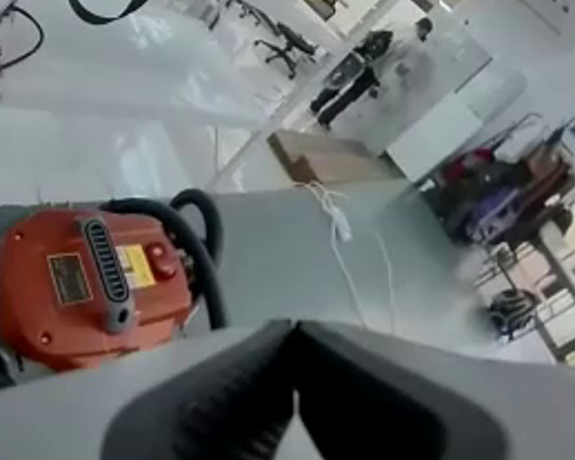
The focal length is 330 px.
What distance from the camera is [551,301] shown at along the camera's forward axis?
115.90 inches

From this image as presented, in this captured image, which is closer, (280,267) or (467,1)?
(280,267)

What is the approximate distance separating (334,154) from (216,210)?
2.253 meters

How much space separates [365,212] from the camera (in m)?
2.209

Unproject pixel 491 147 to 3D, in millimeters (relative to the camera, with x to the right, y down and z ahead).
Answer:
(2190, -799, 3176)

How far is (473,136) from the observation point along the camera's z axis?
10.665 ft

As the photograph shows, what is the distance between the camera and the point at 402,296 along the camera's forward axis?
189.1 cm

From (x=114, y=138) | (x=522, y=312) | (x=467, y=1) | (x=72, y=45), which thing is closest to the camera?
(x=72, y=45)

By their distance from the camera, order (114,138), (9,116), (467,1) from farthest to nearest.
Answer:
1. (467,1)
2. (114,138)
3. (9,116)

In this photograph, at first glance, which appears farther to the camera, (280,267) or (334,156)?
(334,156)

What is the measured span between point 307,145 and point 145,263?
7.598ft

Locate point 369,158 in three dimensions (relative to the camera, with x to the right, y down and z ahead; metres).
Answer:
(0.862, -0.724, 3.378)

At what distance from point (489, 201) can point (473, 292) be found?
0.956 meters

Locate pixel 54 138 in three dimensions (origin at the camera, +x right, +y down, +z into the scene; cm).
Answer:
(-80.7, -28.1, 98.5)

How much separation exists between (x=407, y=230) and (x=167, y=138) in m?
1.921

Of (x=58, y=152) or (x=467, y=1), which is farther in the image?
(x=467, y=1)

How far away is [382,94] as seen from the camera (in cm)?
353.3

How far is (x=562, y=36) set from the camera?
2.680 metres

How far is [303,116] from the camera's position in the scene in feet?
10.707

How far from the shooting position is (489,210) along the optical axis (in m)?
3.135

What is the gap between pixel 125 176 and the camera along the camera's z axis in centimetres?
114.0

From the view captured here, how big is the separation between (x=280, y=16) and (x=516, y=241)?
3.619 metres

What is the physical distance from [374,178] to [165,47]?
231.3 cm
